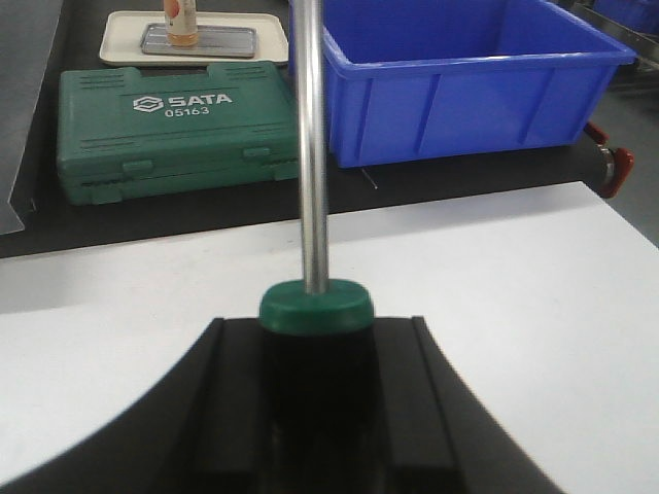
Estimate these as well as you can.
Operator: Is the distance from the camera to the surface at 565,473 smaller than the distance from the camera to the surface at 574,272? (Y/N)
Robot: Y
Operator: I want to know how far the surface at 101,338 is from the camera. [millimeters] No need to be exact. Spell it out.
Robot: five hundred sixty-eight millimetres
Operator: Check whether the distance from the camera to the surface at 215,361 is below 60 millimetres. (Y/N)
Robot: N
Operator: How far does the surface at 221,177 lie from the point of view of this shot (millimeters)? No need to be exact. Spell it out.
Robot: seven hundred nine millimetres
